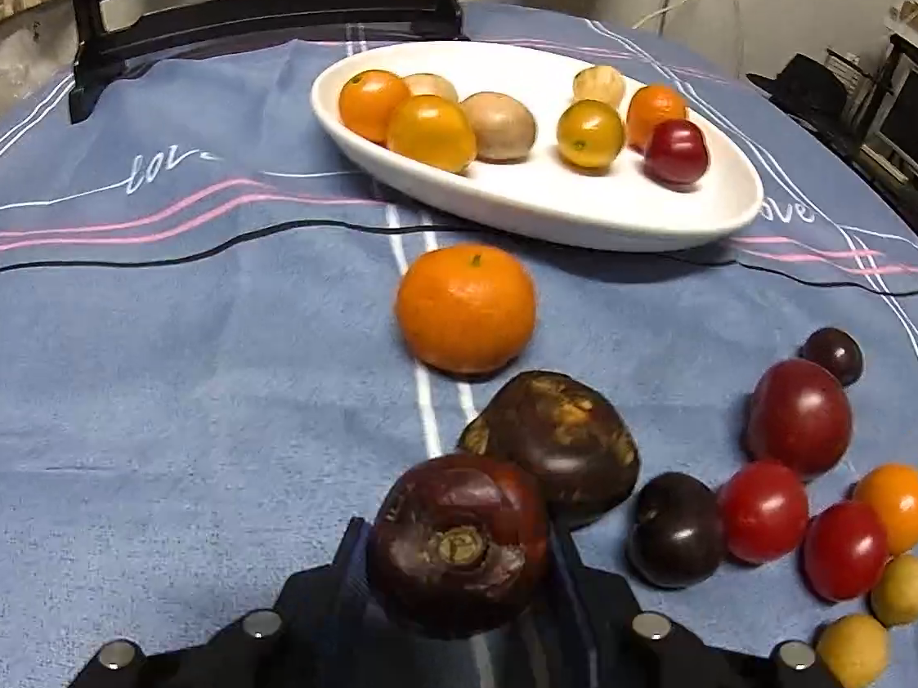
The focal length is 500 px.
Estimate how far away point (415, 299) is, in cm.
14.5
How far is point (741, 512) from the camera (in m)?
0.119
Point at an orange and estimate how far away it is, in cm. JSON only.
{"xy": [465, 301], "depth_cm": 14.2}
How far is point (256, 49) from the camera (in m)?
0.358
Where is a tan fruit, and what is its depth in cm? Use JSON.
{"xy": [852, 645], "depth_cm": 9.6}
